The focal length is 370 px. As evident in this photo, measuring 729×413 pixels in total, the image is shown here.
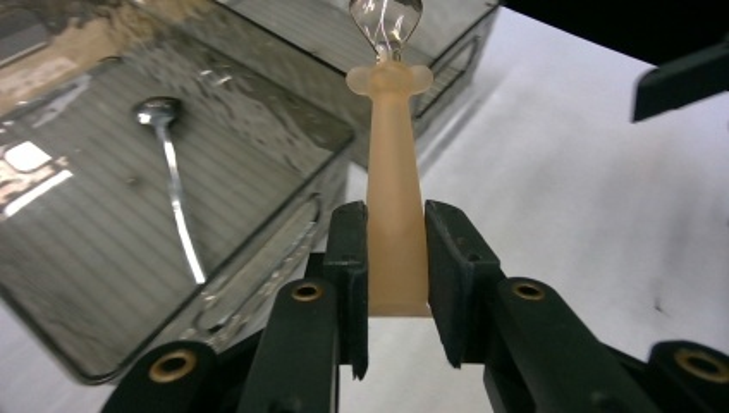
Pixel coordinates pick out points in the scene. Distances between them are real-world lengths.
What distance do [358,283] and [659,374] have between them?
0.152 ft

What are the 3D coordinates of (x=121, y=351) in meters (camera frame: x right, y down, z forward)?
(-0.130, 0.077, 0.197)

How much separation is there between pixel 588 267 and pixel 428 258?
21.5cm

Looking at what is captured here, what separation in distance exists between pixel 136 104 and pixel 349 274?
0.999 feet

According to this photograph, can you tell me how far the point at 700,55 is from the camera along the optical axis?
16.3 cm

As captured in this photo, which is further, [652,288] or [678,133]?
[678,133]

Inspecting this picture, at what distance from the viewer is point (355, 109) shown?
231mm

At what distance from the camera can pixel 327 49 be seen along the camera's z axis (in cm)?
35.2

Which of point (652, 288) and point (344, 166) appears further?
point (652, 288)

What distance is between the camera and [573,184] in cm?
28.4

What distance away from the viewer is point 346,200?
0.263m

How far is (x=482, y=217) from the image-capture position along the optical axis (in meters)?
0.263

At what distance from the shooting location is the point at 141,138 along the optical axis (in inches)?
10.90

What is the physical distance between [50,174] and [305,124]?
0.609 ft

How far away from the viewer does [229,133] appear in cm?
28.6

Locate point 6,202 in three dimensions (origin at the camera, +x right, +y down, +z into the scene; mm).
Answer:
(-232, -3, 241)

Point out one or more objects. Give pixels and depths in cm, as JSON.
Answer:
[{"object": "spoon", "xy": [176, 183], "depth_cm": 25.8}]

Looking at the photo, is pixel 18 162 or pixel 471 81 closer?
pixel 18 162
